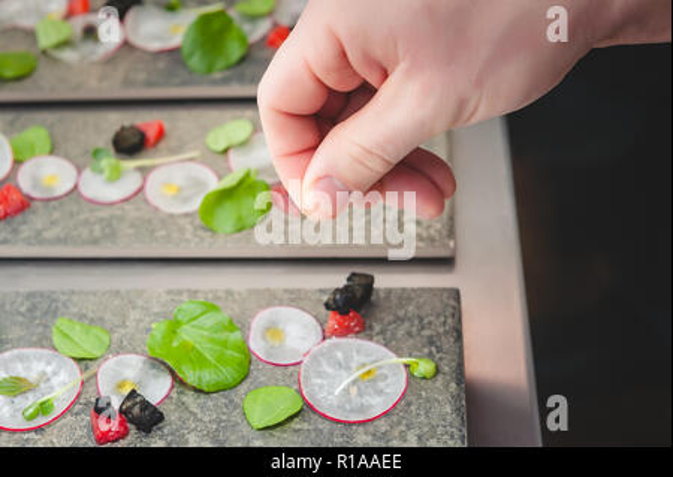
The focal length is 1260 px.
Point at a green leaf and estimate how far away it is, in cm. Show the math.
Position in the image: (201, 346)
Edge pixels: (160, 322), (246, 374)
Apparent span = √((246 − 160)² + (374 − 322)²) = 100 px
Real span ≈ 3.3 cm
Depth = focal length × real span ÷ apparent span = 1260 × 3.3 ÷ 100 = 41.6 cm
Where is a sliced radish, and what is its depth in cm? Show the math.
Position in the image: (358, 392)
Edge pixels: (299, 373), (406, 388)
Apparent span = √((406 − 299)² + (388 − 373)²) = 108 px
Real span ≈ 3.6 cm
Depth = focal length × real span ÷ apparent span = 1260 × 3.6 ÷ 108 = 42.0 cm
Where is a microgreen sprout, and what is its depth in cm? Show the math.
Position in the image: (120, 166)
Edge pixels: (91, 165), (198, 156)
Apparent span = √((198 − 91)² + (165 − 156)²) = 107 px
Real span ≈ 4.0 cm
Depth = focal length × real span ÷ apparent span = 1260 × 4.0 ÷ 107 = 47.1 cm
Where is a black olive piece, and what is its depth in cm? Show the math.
Position in the image: (141, 411)
Edge pixels: (124, 398), (154, 425)
Apparent span = √((154 − 124)² + (425 − 398)²) = 40 px
Real span ≈ 1.3 cm
Depth = focal length × real span ÷ apparent span = 1260 × 1.3 ÷ 40 = 41.0 cm
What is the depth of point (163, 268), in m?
0.461
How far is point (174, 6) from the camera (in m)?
0.556
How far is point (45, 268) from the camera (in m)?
0.463
